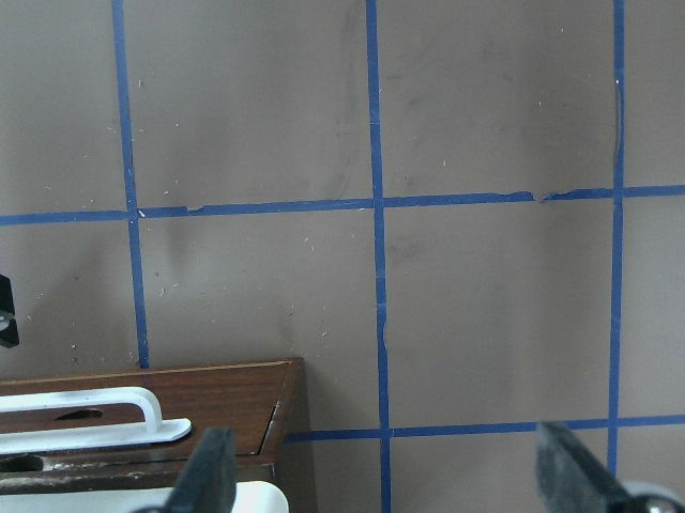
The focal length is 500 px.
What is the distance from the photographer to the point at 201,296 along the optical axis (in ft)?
1.657

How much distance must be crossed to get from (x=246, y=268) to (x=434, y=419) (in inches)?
9.83

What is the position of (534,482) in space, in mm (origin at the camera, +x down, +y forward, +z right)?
(239, 528, 203)

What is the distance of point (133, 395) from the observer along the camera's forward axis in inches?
14.70

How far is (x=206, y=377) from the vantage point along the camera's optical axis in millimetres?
477

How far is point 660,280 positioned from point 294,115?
0.406 metres

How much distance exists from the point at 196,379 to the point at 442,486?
282mm

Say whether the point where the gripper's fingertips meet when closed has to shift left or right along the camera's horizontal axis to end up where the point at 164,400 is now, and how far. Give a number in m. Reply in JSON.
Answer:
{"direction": "left", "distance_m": 0.170}

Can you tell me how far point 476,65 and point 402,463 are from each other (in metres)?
0.412

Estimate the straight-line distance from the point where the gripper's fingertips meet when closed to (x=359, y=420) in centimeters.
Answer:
37.6

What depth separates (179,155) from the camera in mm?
490

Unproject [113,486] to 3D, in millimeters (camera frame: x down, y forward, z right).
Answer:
(139, 300, -140)

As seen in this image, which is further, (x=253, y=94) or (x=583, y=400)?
(x=583, y=400)

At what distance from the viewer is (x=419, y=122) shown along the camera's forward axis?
48.7 centimetres

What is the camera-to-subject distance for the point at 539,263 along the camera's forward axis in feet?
1.651

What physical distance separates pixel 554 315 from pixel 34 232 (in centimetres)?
53.3

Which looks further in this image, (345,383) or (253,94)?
(345,383)

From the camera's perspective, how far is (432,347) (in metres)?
0.512

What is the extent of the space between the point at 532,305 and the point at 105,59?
0.488 meters

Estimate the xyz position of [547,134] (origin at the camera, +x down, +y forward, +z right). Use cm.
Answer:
(-12.3, 48.9, 20.0)

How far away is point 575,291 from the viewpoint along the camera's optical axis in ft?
1.662

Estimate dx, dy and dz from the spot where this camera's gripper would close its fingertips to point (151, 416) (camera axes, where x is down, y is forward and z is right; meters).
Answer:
(0.061, 0.212, -0.157)

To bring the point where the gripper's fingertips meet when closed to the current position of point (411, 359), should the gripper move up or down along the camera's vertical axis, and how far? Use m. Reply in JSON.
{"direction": "down", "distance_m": 0.047}

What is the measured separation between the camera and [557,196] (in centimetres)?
49.6
